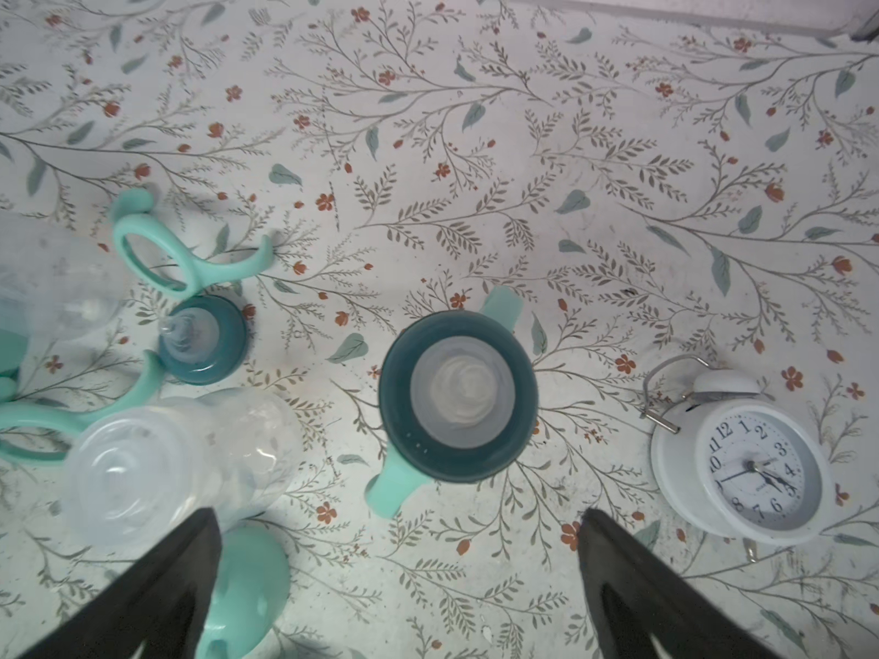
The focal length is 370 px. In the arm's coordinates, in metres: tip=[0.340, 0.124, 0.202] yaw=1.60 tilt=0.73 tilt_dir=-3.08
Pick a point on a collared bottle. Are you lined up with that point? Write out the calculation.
Collared bottle: pixel (459, 393)
Where the gripper would land, going straight down: (407, 489)
Offset right in the image ≈ 0.020 m
Offset up in the image ≈ 0.036 m
Image right, in the arm's axes = (cos(yaw), sin(yaw)) = (cos(1.60), sin(1.60)) = (-0.029, 1.000)
Image up, in the arm's axes = (-sin(yaw), cos(yaw)) = (-1.000, -0.029)
Move = offset right × image right + offset up × image up = 0.020 × (-0.029, 1.000) + 0.036 × (-1.000, -0.029) = (-0.037, 0.019) m
Goal = tip + move = (0.340, 0.124) + (-0.037, 0.019) = (0.303, 0.143) m
Distance to move = √((-0.037)² + 0.019²) = 0.042 m
Lined up (within 0.02 m)? 0.042 ≥ 0.02, so no
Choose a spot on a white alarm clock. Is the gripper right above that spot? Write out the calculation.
White alarm clock: pixel (744, 474)
Where the gripper would land, going straight down: (407, 489)
Offset right in the image ≈ 0.219 m
Offset up in the image ≈ 0.001 m
Image right, in the arm's axes = (cos(yaw), sin(yaw)) = (cos(1.60), sin(1.60)) = (-0.029, 1.000)
Image up, in the arm's axes = (-sin(yaw), cos(yaw)) = (-1.000, -0.029)
Move = offset right × image right + offset up × image up = 0.219 × (-0.029, 1.000) + 0.001 × (-1.000, -0.029) = (-0.007, 0.219) m
Goal = tip + move = (0.340, 0.124) + (-0.007, 0.219) = (0.333, 0.343) m
Distance to move = √((-0.007)² + 0.219²) = 0.219 m
Lined up (within 0.02 m)? 0.219 ≥ 0.02, so no
